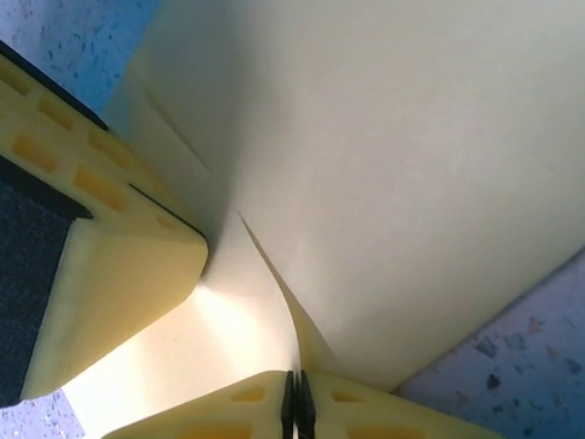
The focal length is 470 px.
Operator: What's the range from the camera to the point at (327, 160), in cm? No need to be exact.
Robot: 9
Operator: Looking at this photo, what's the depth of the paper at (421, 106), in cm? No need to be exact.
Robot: 8
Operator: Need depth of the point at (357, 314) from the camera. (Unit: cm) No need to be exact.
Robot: 9
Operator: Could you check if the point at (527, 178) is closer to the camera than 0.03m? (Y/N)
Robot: N
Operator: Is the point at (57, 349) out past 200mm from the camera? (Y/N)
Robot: N
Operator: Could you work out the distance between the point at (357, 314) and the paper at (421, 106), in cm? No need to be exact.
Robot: 4
